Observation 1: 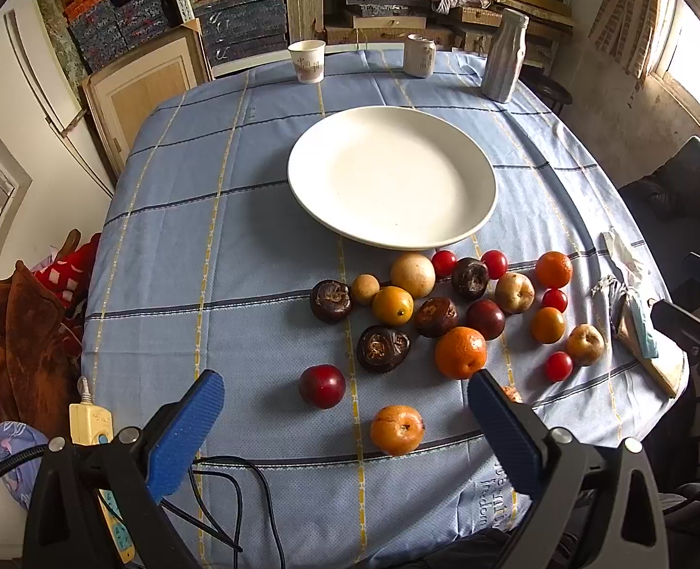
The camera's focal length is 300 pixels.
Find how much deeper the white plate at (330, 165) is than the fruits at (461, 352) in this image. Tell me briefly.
by 13.6 cm
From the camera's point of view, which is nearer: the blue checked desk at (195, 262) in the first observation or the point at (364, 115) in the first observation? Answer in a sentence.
That would be the blue checked desk at (195, 262) in the first observation.
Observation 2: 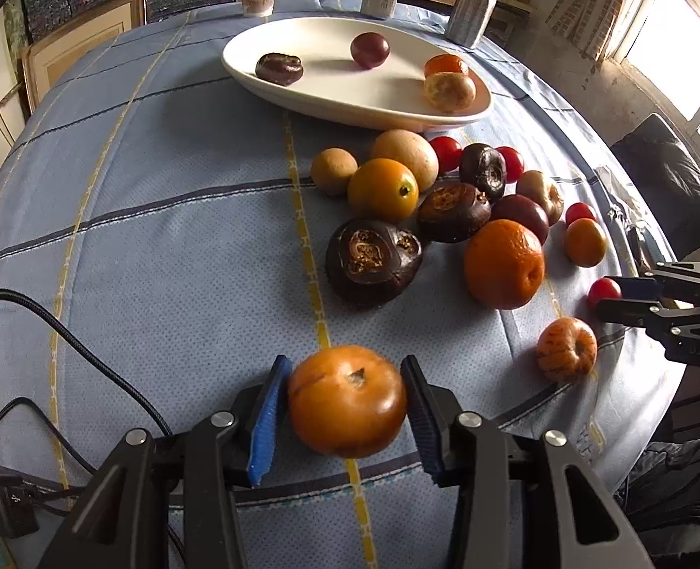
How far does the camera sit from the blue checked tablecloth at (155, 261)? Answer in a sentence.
It's about 13.6 cm away.
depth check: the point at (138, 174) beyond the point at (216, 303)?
yep
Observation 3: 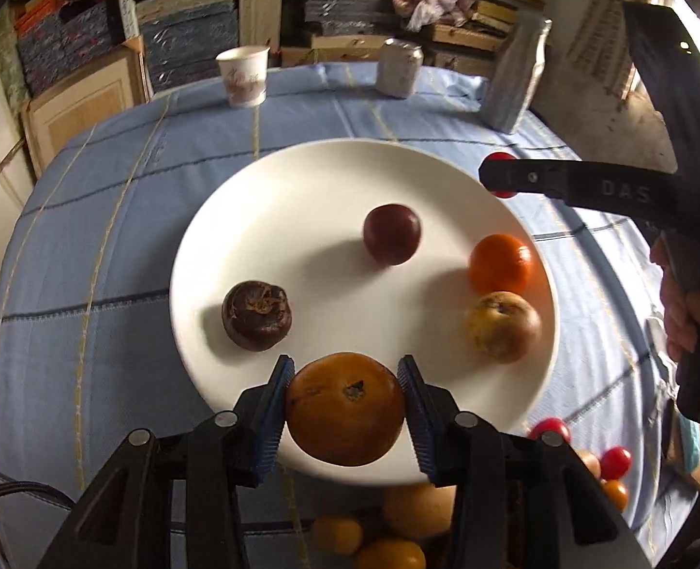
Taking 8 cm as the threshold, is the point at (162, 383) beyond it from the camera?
yep
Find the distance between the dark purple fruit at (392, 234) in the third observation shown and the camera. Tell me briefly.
Around 18.1 cm.
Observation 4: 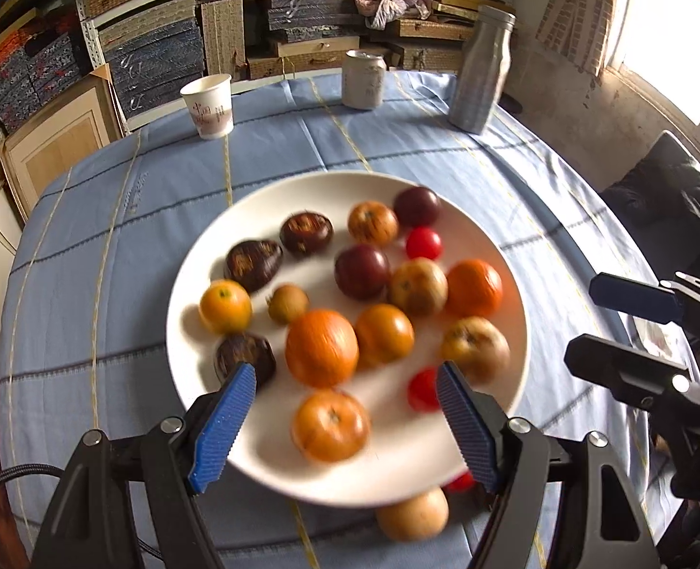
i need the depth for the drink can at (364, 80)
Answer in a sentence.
That's 35.4 cm.
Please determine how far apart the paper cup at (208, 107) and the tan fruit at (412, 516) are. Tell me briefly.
46.1 cm
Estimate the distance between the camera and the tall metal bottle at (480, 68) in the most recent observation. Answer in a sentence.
Its depth is about 30.5 cm.
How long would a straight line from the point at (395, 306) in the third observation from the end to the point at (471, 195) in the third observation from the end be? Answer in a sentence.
They're about 7.2 cm apart.
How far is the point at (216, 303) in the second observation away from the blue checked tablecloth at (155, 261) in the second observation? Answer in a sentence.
It comes to 4.7 cm.
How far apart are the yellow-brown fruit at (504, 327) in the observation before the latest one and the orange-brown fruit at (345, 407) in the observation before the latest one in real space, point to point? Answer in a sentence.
It comes to 10.6 cm.
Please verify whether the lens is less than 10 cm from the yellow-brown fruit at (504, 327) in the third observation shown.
nope
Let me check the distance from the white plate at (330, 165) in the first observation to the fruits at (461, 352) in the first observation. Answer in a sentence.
They're about 27.5 cm apart.
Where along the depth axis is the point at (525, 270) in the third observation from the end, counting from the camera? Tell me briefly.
Maybe 12.4 cm.
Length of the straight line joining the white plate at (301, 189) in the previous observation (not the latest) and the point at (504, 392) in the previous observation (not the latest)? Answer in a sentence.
I'd say 20.9 cm.
